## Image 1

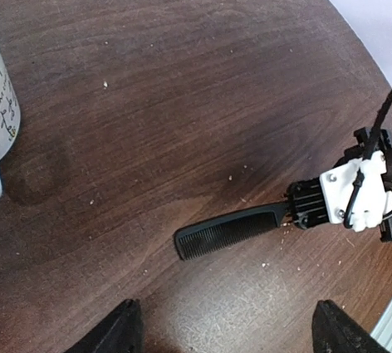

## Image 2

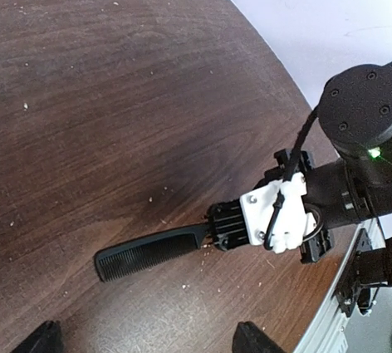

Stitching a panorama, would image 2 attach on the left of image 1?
no
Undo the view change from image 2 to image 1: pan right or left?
right
